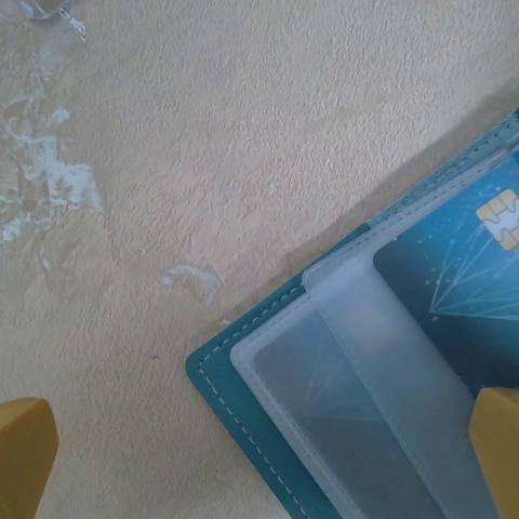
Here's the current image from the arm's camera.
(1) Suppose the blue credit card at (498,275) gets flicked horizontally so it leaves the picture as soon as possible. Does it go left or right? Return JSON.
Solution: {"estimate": "right"}
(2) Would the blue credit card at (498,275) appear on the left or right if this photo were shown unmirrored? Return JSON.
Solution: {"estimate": "right"}
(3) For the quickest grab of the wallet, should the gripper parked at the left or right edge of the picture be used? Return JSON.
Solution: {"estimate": "right"}
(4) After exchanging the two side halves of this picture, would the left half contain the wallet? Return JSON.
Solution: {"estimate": "yes"}
